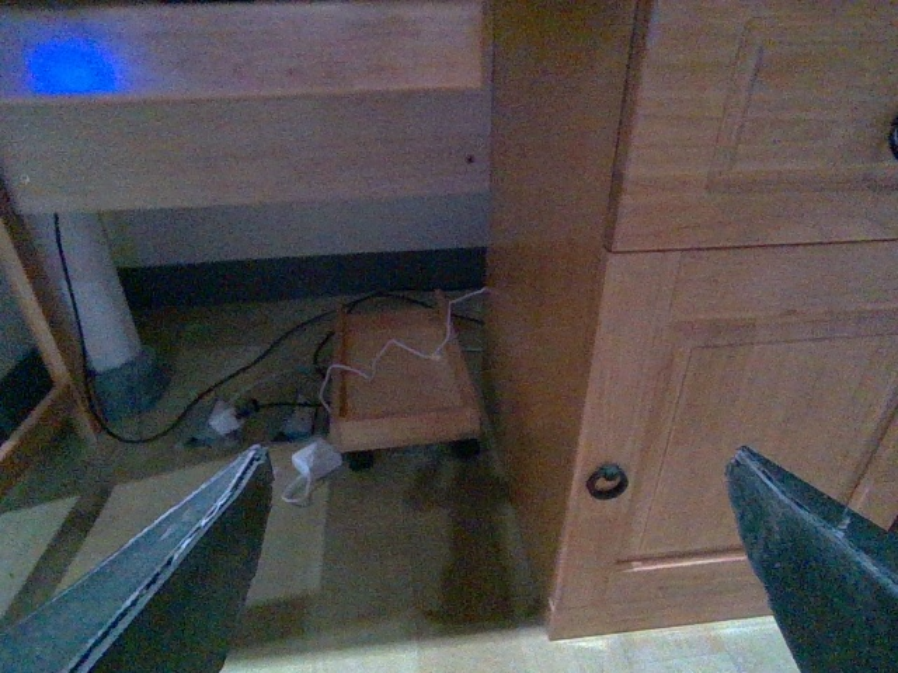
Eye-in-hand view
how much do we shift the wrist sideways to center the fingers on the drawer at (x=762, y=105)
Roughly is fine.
Approximately 20 cm right.
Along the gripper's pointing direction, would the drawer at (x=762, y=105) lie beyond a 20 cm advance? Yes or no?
Yes
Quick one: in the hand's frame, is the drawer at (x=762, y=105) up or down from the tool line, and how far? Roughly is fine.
I'd say 2 cm up.
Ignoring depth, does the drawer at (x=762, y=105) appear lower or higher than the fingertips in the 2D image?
The drawer at (x=762, y=105) is higher in the 2D image.
